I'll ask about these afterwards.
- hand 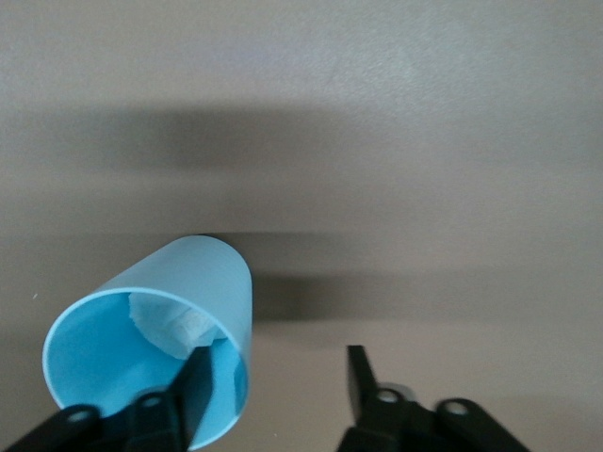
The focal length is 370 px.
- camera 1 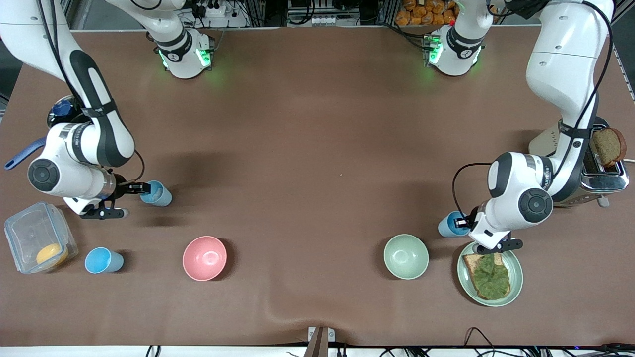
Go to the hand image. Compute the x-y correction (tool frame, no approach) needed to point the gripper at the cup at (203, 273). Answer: Left by 1.3 inches, up by 1.6 inches.
